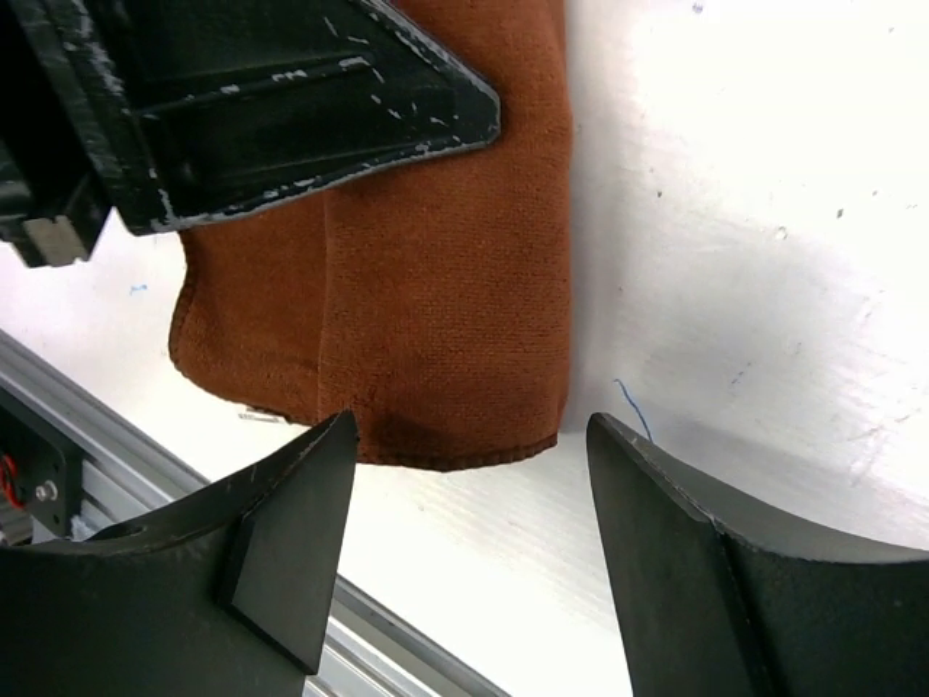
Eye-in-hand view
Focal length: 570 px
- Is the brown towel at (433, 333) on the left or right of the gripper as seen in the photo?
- Left, I think.
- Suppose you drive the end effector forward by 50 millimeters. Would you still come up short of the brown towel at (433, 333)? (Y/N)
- N
